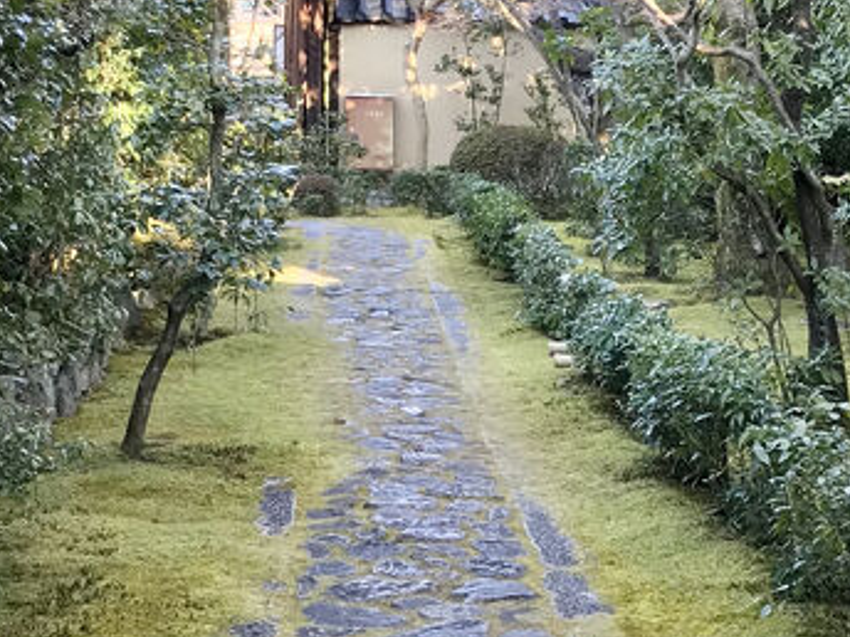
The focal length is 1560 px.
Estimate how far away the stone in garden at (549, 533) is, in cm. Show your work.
Opposite edges: (527, 499), (563, 566)
Actual span ≈ 37.1 cm
Span in pixels = √((563 - 527)² + (566 - 499)²) = 76 px
Distance = focal length · actual span / span in pixels = 1560 · 37.1 / 76 = 761.5 cm
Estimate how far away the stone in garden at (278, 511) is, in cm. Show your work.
Opposite edges: (277, 479), (270, 537)
Actual span ≈ 28.9 cm
Span in pixels = √((277 - 270)² + (537 - 479)²) = 58 px
Distance = focal length · actual span / span in pixels = 1560 · 28.9 / 58 = 777.3 cm
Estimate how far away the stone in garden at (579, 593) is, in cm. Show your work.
Opposite edges: (545, 573), (608, 611)
Actual span ≈ 31.6 cm
Span in pixels = √((608 - 545)² + (611 - 573)²) = 74 px
Distance = focal length · actual span / span in pixels = 1560 · 31.6 / 74 = 666.2 cm
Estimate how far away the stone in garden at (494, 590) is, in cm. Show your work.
Opposite edges: (452, 590), (534, 591)
Actual span ≈ 35.0 cm
Span in pixels = √((534 - 452)² + (591 - 590)²) = 82 px
Distance = focal length · actual span / span in pixels = 1560 · 35.0 / 82 = 665.9 cm
